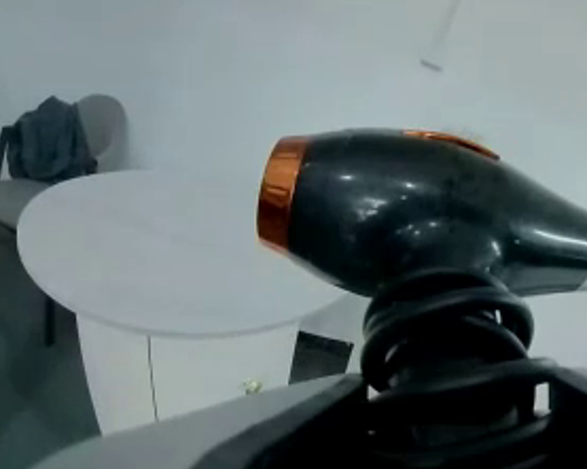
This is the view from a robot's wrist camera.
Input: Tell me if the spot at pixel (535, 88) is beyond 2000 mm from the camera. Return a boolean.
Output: False
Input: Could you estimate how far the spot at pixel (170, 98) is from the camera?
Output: Depth: 1315 mm.
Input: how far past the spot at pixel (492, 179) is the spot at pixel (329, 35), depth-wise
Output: That's about 997 mm.
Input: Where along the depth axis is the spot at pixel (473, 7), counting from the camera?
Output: I'd say 934 mm.
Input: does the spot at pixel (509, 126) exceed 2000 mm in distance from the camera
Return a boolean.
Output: False
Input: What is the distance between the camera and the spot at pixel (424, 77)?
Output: That's 1058 mm.
